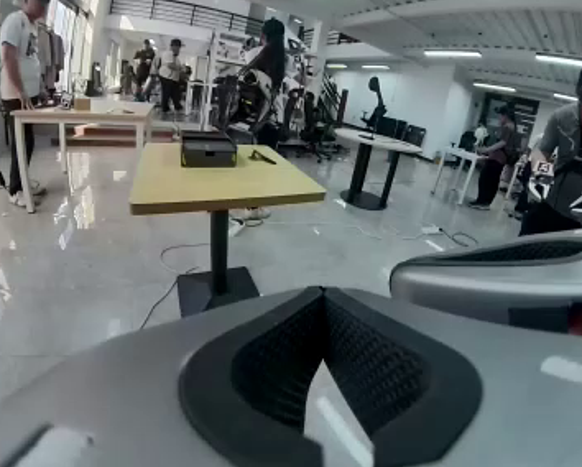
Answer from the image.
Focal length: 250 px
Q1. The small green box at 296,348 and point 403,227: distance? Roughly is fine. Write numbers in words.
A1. no small green box visible

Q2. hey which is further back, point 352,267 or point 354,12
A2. point 354,12

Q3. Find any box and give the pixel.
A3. 206,152

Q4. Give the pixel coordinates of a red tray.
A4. not in this picture

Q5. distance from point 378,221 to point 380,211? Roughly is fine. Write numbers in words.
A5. one hundred twenty-seven centimetres

